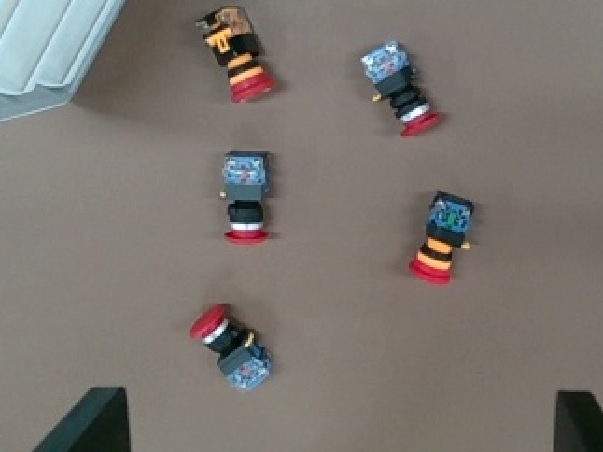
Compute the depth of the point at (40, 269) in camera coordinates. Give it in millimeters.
The camera is 710 mm from the point at (40, 269).
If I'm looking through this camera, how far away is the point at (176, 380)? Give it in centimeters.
Close to 72.6 cm.
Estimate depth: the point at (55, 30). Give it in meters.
Maybe 0.560 m.
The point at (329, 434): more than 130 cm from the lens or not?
No
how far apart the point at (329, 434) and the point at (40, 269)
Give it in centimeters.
~31.4 cm
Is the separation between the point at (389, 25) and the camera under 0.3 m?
No
